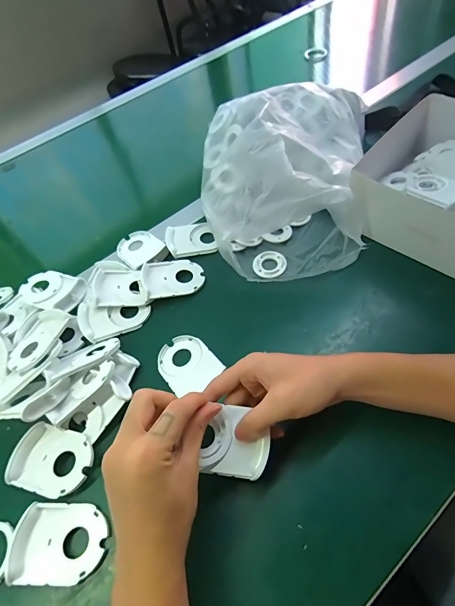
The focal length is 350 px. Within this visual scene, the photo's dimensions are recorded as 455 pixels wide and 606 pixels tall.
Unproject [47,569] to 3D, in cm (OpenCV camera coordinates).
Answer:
(-15.2, 22.7, 31.8)

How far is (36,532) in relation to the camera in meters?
0.335

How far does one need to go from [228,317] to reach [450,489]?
271 mm

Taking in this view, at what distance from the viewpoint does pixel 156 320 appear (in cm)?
45.1

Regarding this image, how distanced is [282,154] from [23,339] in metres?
0.386

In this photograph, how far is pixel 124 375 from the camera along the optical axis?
0.404 meters

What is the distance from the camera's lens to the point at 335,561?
11.24 inches

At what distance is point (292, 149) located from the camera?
17.30 inches

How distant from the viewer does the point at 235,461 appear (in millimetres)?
309

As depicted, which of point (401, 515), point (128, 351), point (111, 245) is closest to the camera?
point (401, 515)

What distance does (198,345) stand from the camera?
0.414 meters

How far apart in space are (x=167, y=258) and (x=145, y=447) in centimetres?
29.2

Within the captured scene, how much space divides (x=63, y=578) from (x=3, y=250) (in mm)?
2003

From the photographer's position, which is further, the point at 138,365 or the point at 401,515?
the point at 138,365

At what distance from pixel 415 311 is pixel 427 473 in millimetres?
177

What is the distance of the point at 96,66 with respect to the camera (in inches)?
72.68

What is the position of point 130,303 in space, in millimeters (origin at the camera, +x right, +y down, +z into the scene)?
(-124, 0, 458)

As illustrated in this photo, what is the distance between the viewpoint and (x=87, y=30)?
174.2 centimetres

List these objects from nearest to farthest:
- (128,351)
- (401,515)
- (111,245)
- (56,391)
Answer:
(401,515), (56,391), (128,351), (111,245)

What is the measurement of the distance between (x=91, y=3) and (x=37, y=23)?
27.5 centimetres

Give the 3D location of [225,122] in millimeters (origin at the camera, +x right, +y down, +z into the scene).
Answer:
(-3, -265, 500)

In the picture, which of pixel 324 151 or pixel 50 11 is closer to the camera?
pixel 324 151

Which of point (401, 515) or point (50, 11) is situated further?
point (50, 11)
